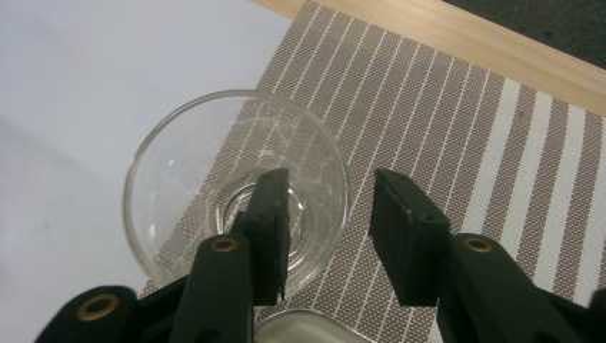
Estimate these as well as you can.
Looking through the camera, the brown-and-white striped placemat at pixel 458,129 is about 19.9 centimetres away.
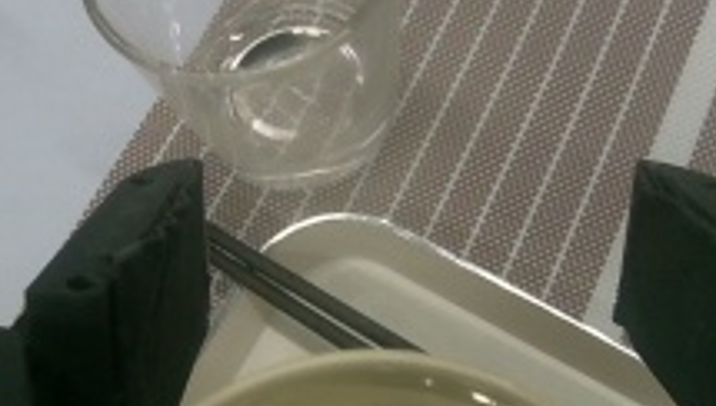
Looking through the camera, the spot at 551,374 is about 20.2 centimetres away.
